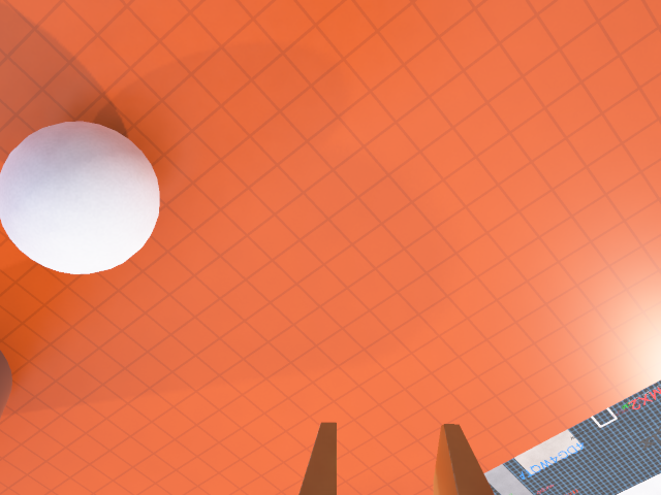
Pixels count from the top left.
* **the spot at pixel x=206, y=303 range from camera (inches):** 8.8
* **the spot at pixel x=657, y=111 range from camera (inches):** 7.4
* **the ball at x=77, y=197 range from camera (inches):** 6.5
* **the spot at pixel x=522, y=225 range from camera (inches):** 8.2
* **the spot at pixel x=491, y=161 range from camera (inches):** 7.8
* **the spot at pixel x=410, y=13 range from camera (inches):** 7.0
